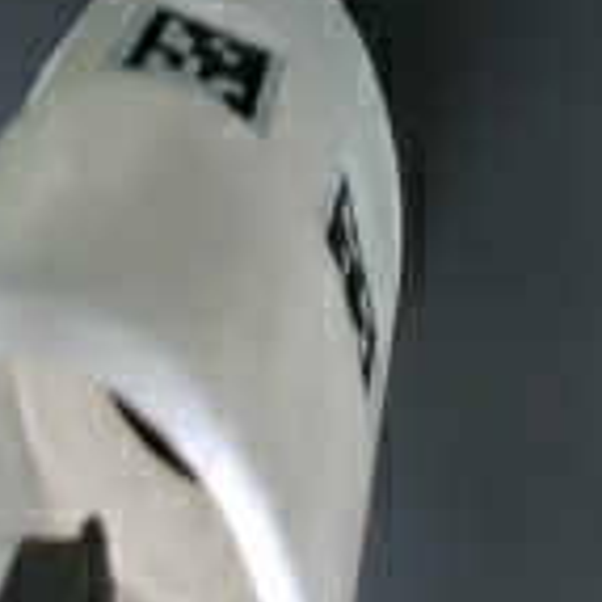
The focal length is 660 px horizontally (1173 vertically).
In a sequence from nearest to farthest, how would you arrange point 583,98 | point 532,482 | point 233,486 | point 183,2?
point 233,486 → point 183,2 → point 583,98 → point 532,482

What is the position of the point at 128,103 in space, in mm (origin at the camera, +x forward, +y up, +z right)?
(100, 16, -25)

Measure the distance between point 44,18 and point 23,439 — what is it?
0.202ft

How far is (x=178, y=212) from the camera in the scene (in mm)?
89

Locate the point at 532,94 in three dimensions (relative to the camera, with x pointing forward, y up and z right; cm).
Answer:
(15.9, 2.9, 5.7)

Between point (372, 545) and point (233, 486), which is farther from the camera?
point (372, 545)

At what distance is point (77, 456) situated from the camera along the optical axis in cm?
15.7

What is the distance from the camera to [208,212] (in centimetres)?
9.1

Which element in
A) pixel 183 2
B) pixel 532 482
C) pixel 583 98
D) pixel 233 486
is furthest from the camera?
pixel 532 482

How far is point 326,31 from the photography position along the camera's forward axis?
5.62 inches

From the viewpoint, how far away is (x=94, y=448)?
0.541ft

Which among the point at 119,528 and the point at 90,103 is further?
the point at 119,528

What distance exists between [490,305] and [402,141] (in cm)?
3.4

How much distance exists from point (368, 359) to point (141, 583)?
0.210ft

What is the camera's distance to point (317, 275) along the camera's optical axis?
4.04 inches

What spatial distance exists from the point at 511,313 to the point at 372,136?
52mm

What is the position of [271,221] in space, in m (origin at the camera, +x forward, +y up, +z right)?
(0.098, 0.007, -0.004)

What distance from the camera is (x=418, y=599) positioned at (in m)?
0.19

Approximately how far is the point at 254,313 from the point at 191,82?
3.1 centimetres

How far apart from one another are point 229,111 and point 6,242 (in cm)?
3.6

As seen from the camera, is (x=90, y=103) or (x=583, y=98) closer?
(x=90, y=103)

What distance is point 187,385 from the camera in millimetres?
76

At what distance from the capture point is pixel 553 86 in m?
0.16
